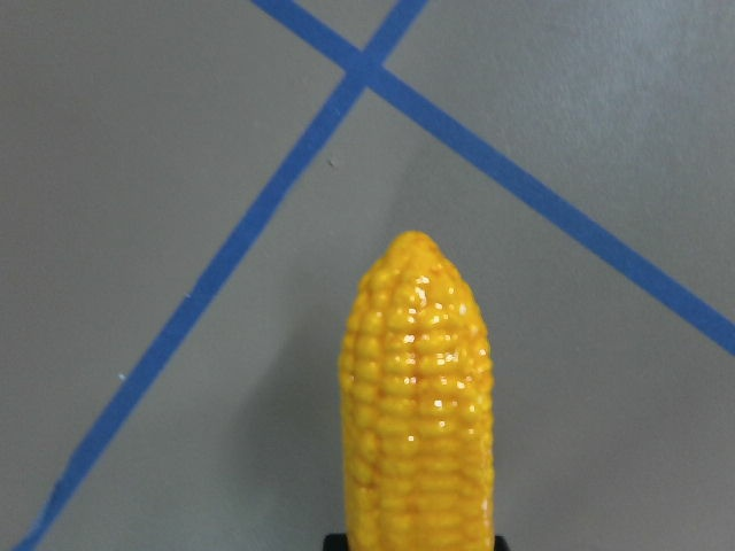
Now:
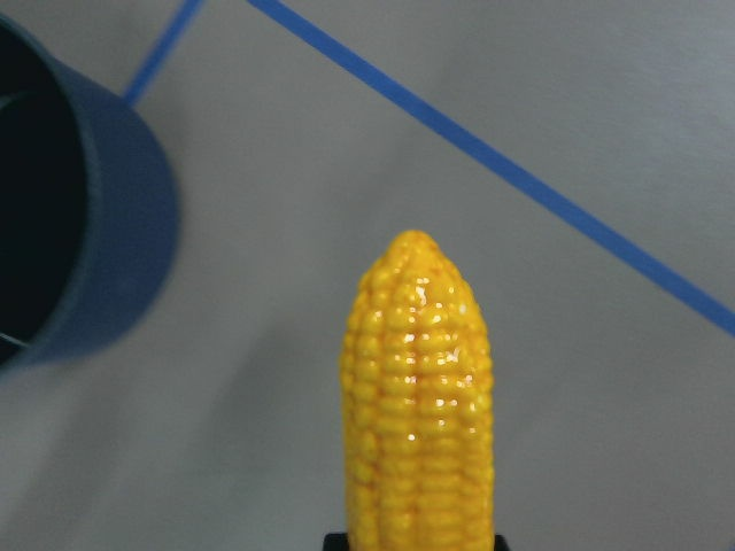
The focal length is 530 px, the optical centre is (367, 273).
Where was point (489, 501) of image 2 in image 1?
moved
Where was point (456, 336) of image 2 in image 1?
moved
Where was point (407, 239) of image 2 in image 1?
moved
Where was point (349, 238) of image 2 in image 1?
out of view
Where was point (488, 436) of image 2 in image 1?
moved
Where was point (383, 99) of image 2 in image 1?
out of view
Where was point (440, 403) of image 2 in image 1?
moved
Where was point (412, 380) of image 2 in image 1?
moved
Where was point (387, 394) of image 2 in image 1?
moved
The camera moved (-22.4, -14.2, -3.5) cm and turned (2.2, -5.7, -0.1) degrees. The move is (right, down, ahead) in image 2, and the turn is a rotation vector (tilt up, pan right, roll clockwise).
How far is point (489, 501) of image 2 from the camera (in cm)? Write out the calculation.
In image 1: it moved, so can't triangulate
Estimated depth ≈ 12.6 cm
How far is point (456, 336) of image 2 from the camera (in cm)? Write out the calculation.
In image 1: it moved, so can't triangulate
Estimated depth ≈ 12.5 cm
